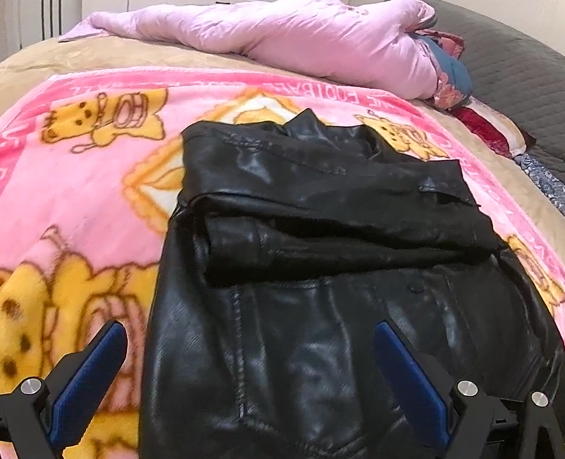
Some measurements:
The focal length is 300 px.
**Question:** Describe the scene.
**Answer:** A shiny black garment lies partly folded on a pink blanket with yellow cartoon-like designs. Behind it are a bundled light pink cloth, some other colored fabrics and a grey quilted surface. Two gripper fingers with blue inner pads reach in from the bottom of the view.

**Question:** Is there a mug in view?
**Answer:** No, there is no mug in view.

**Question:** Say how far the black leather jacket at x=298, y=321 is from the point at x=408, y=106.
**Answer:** 83.5 cm

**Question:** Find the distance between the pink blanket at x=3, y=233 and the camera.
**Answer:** The camera is 20.8 cm from the pink blanket at x=3, y=233.

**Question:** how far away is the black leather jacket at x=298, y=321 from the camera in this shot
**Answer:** The black leather jacket at x=298, y=321 sits about 22.3 cm away.

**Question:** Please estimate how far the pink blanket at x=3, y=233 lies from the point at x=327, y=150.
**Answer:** Somewhere around 40.1 cm.

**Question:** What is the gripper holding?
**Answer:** The gripper isn't holding anything; its jaws are open.

